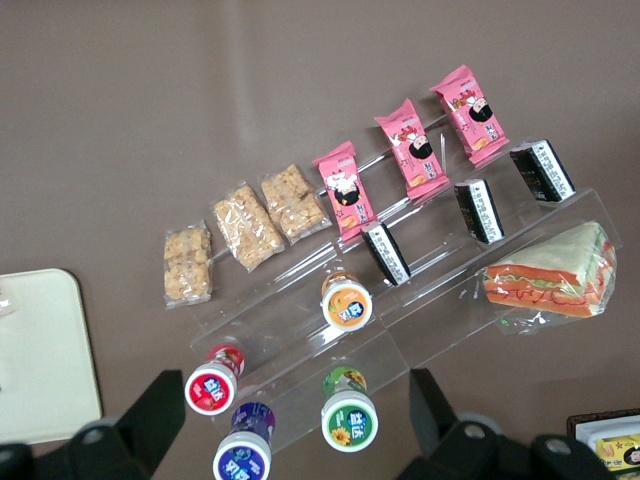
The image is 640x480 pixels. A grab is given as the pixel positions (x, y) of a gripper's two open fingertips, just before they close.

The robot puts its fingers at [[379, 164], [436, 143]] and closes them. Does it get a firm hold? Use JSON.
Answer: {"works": true}

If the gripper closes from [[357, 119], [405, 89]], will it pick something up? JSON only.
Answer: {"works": false, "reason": "misses"}

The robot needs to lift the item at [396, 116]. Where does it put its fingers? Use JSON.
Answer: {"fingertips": [[381, 169], [435, 140]]}

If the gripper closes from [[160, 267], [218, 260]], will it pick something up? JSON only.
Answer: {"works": true}

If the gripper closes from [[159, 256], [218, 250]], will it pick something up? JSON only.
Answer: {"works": true}

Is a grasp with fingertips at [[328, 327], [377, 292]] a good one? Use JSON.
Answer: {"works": true}

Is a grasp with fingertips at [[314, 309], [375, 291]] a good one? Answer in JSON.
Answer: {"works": true}

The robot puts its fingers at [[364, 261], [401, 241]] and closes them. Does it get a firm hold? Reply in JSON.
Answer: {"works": true}

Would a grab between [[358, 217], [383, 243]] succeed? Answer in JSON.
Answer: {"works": false, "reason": "finger_hits_object"}

